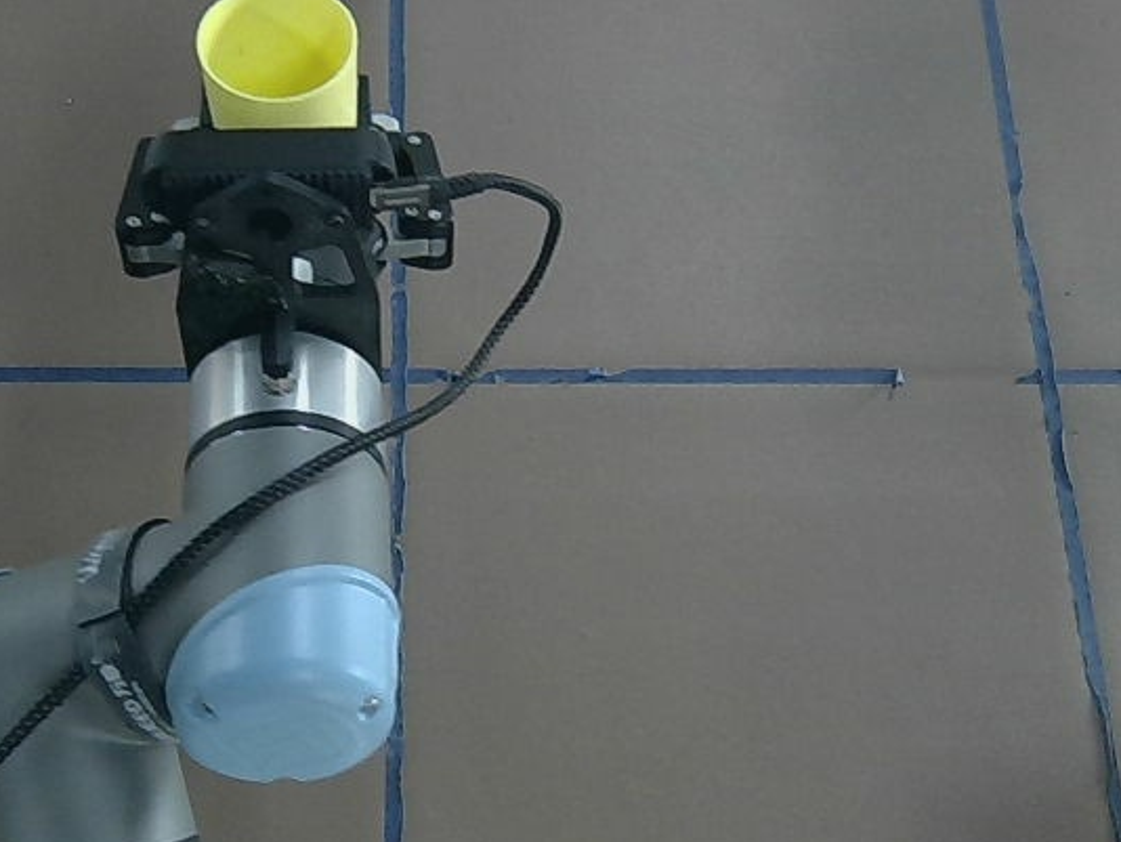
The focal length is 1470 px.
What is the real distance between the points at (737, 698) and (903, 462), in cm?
18.4
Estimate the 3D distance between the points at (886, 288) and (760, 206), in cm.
9.5
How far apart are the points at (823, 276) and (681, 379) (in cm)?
12.1
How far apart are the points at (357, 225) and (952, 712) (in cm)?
49.3
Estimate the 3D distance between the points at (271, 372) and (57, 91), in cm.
54.6
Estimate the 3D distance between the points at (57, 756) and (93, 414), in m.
0.416
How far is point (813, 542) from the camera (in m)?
0.862
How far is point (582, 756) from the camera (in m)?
0.816
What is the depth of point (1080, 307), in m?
0.917
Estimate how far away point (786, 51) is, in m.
0.985
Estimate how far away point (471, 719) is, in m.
0.823
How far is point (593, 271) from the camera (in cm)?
92.5
